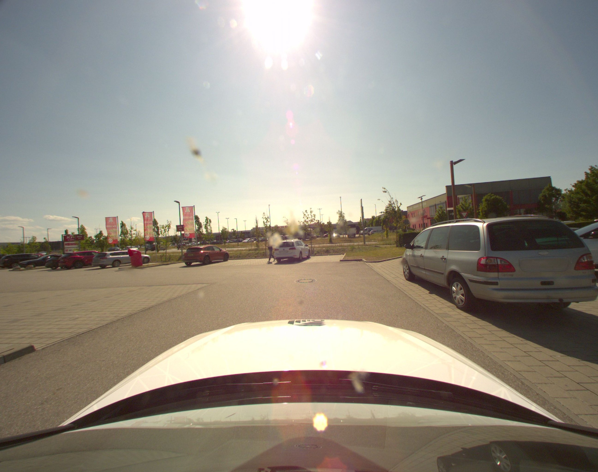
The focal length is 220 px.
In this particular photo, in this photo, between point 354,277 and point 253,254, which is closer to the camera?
point 354,277

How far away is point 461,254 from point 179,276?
1125 centimetres

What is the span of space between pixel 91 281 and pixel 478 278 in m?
15.3

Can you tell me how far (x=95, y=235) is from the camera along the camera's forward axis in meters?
33.9

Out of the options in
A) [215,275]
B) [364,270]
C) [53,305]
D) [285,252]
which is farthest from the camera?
[285,252]

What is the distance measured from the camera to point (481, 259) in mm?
3787

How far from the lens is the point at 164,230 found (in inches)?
1129

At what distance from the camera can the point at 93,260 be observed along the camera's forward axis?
19433 mm

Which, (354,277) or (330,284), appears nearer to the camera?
(330,284)

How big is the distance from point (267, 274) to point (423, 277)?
5855 mm

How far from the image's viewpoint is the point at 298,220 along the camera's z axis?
23529 millimetres

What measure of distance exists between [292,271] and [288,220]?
45.5m

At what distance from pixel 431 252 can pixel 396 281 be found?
212 centimetres

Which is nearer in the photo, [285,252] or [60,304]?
[60,304]

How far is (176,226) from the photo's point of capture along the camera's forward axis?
22307 millimetres

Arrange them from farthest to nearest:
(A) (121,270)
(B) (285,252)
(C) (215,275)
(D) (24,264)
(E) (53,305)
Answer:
1. (D) (24,264)
2. (A) (121,270)
3. (B) (285,252)
4. (C) (215,275)
5. (E) (53,305)

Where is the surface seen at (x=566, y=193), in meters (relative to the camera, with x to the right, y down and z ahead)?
(25.84, -3.97, 21.99)

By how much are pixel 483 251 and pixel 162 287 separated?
368 inches

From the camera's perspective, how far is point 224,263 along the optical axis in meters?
17.1

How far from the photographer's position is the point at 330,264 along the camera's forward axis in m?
11.8

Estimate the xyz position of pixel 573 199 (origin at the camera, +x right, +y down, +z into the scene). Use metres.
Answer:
(25.38, -3.26, 21.03)

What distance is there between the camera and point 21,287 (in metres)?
10.4

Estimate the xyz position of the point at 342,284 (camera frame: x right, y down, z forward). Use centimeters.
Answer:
(118, 150, 677)
